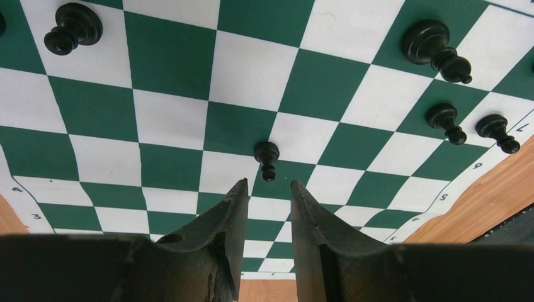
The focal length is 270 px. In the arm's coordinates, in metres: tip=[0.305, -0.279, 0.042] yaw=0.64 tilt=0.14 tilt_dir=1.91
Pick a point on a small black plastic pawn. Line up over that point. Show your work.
Small black plastic pawn: pixel (266, 150)
Where the gripper would land: (268, 171)
Gap right in the picture ~ -0.001 m
Gap up in the picture ~ 0.005 m
Picture right, in the arm's axes = (cos(yaw), sin(yaw)) = (cos(0.64), sin(0.64)) = (0.802, 0.597)
Picture up, in the arm's axes = (-sin(yaw), cos(yaw)) = (-0.597, 0.802)
Move = gap right * picture right + gap up * picture up = -0.001 * (0.802, 0.597) + 0.005 * (-0.597, 0.802) = (-0.004, 0.003) m
Target = tip + move = (0.305, -0.279) + (-0.004, 0.003) = (0.301, -0.276) m
Distance to move = sqrt((-0.004)**2 + 0.003**2) = 0.005 m
Lined up already (within 0.02 m)? 0.005 < 0.02, so yes
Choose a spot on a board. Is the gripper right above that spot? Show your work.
Board: pixel (138, 116)
Where the gripper would land: (268, 171)
Gap right in the picture ~ -0.070 m
Gap up in the picture ~ 0.028 m
Picture right, in the arm's axes = (cos(yaw), sin(yaw)) = (cos(0.64), sin(0.64)) = (0.802, 0.597)
Picture up, in the arm's axes = (-sin(yaw), cos(yaw)) = (-0.597, 0.802)
Move = gap right * picture right + gap up * picture up = -0.070 * (0.802, 0.597) + 0.028 * (-0.597, 0.802) = (-0.073, -0.019) m
Target = tip + move = (0.305, -0.279) + (-0.073, -0.019) = (0.232, -0.298) m
Distance to move = sqrt((-0.073)**2 + (-0.019)**2) = 0.075 m
Lined up (within 0.02 m)? 0.075 >= 0.02, so no
